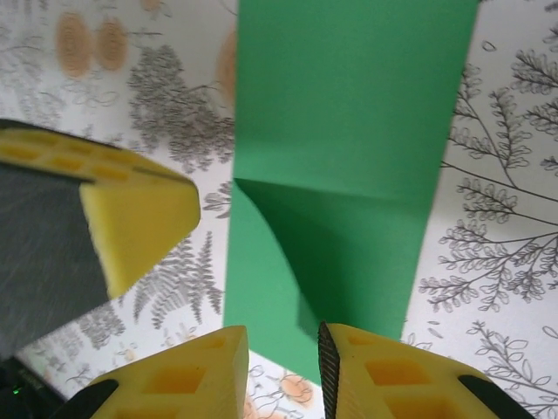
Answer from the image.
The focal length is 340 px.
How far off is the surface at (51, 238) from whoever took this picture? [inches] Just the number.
3.4
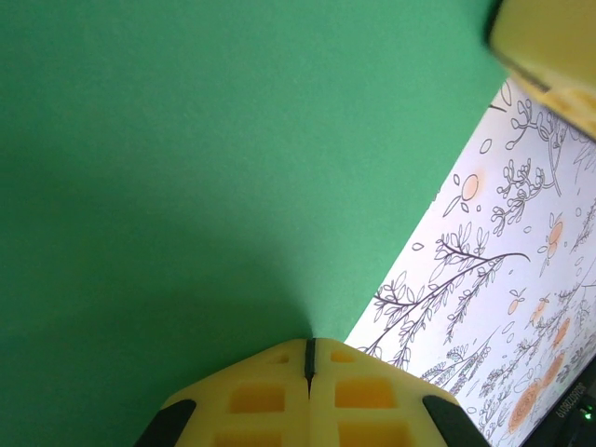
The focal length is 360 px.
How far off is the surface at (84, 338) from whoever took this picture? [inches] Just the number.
2.4
